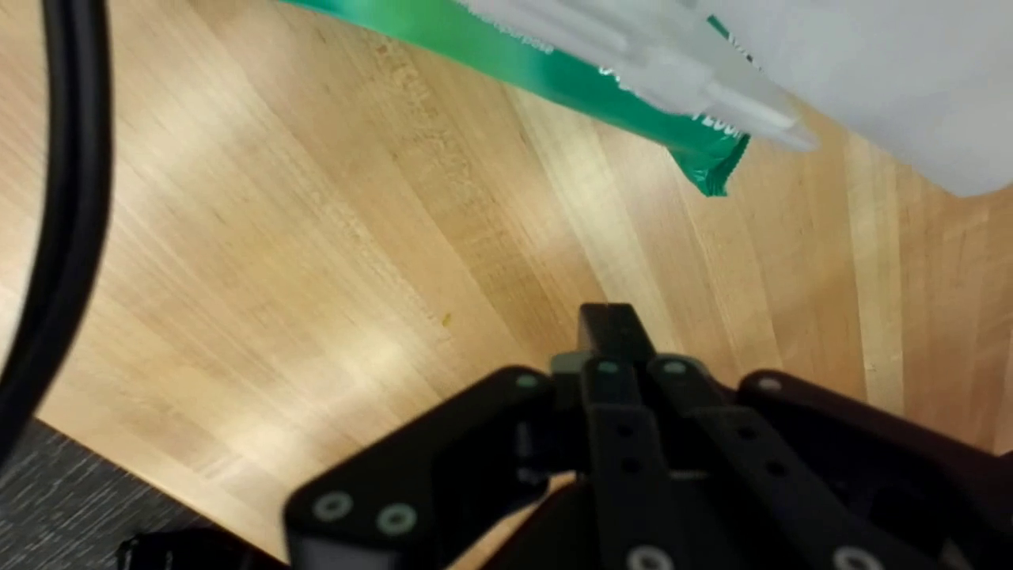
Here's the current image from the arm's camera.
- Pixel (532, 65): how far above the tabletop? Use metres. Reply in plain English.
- Its height is 0.053m.
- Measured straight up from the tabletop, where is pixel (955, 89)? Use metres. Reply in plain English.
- Its height is 0.133m.
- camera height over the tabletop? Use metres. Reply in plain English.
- The camera is at 0.225m.
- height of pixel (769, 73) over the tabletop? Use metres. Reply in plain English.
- It's 0.112m up.
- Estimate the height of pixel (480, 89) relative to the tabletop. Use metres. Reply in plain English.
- It's 0.000m up.
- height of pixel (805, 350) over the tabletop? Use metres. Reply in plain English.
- It's 0.000m up.
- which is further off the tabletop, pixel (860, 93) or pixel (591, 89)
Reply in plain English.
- It's pixel (860, 93).
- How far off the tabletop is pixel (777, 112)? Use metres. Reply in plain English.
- Its height is 0.122m.
